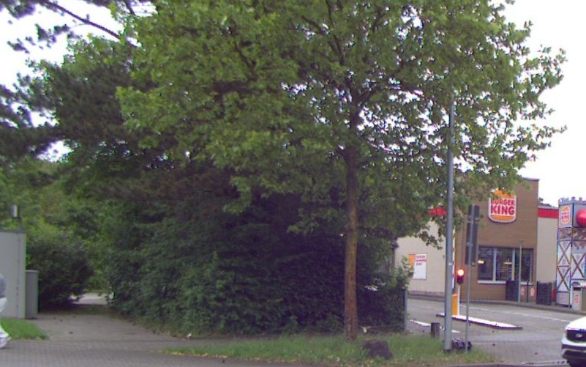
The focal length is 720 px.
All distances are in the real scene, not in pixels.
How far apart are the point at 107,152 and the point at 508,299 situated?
18.8 meters

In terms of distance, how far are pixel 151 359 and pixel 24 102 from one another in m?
14.3

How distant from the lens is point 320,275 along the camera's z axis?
20654 millimetres

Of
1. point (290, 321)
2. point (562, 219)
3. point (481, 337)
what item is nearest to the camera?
point (481, 337)

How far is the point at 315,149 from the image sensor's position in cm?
1541

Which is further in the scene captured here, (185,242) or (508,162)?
(185,242)

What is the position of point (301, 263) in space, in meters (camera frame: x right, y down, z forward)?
(0.26, 2.13, 20.27)

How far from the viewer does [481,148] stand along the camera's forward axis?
1693 cm

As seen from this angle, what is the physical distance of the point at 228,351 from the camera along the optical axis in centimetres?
1518

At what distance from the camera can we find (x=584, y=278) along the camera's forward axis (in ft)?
103

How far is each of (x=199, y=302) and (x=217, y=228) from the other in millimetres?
2144

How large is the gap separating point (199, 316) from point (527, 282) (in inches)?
863

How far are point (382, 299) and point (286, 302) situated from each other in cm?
334

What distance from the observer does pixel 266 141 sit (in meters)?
14.6

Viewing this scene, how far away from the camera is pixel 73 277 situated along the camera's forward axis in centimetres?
3014

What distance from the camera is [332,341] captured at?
1525 cm

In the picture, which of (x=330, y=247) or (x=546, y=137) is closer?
(x=546, y=137)

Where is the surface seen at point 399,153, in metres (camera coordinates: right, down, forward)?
(2.70, -0.73, 18.24)

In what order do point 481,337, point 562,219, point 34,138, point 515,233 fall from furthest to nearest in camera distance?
point 515,233 > point 562,219 > point 34,138 > point 481,337

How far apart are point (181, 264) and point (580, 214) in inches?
802

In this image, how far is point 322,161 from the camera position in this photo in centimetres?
1814

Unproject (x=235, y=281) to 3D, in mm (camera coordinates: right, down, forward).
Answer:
(-1500, 2497, 19380)

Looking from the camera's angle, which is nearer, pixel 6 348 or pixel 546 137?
pixel 6 348
